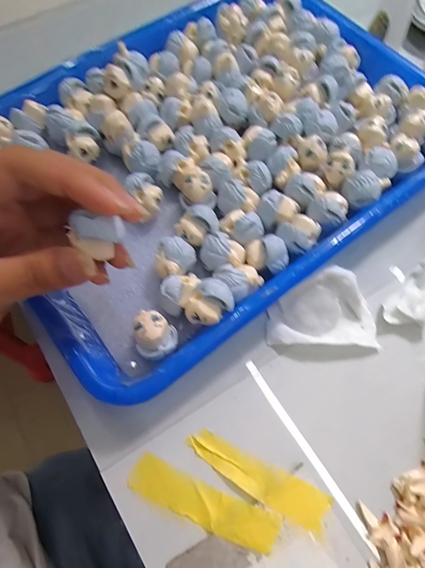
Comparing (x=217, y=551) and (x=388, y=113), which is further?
(x=388, y=113)

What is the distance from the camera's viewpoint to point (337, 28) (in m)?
0.290

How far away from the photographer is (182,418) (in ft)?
0.581

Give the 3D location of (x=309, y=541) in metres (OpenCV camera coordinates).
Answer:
(0.051, 0.136, 0.143)

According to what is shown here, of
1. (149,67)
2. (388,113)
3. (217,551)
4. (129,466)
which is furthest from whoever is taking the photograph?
(149,67)

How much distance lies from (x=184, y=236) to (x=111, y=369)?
94 mm

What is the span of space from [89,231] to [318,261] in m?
0.128

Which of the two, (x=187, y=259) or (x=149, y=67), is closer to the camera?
(x=187, y=259)

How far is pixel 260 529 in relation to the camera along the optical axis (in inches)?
5.74

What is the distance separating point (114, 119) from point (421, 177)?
0.211m

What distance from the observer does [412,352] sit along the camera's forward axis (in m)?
0.193

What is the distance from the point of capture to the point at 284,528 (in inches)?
5.74

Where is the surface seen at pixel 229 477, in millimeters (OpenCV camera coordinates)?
(10, 110, 161)

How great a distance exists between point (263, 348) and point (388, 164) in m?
0.149

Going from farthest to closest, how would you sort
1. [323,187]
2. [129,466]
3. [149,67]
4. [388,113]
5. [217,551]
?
[149,67] > [388,113] > [323,187] > [129,466] > [217,551]

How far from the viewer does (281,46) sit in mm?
271

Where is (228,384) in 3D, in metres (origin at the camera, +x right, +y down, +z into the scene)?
(0.011, 0.064, 0.187)

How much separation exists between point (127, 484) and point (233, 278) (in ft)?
0.434

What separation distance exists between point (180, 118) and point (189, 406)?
206mm

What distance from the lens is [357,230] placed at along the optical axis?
202 millimetres

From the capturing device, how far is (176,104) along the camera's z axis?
0.250m

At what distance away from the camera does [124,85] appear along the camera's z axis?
0.255 meters

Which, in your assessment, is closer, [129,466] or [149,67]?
[129,466]
